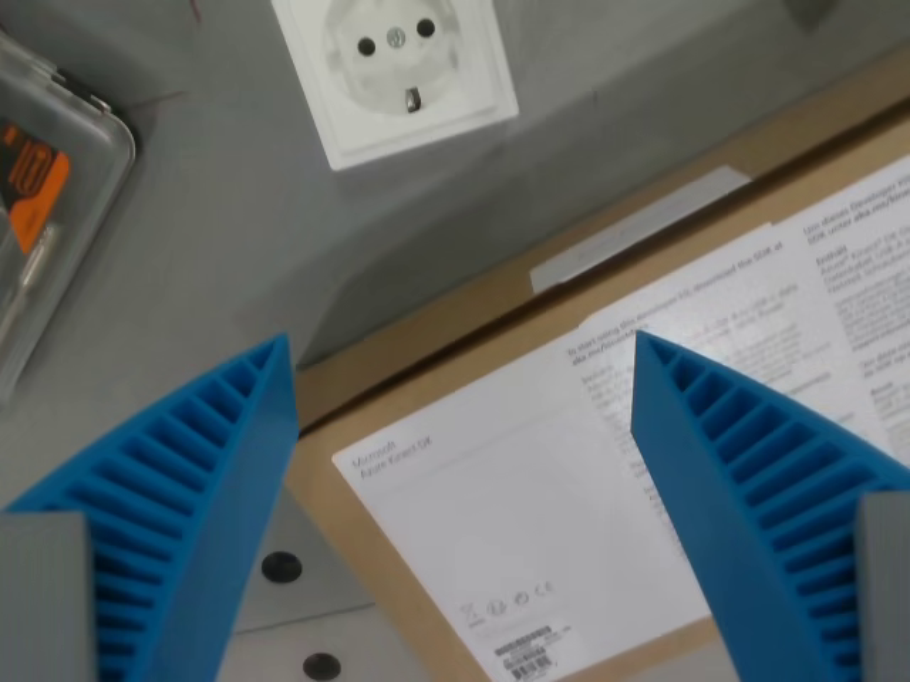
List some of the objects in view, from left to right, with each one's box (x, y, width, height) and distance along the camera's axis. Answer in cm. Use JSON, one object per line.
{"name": "clear plastic case", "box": [0, 34, 135, 371], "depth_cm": 28.9}
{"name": "white power socket", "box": [273, 0, 245, 169], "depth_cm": 26.8}
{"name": "brown cardboard box", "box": [287, 104, 623, 577], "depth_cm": 29.7}
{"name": "brown cardboard box", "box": [297, 47, 613, 381], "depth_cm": 27.7}

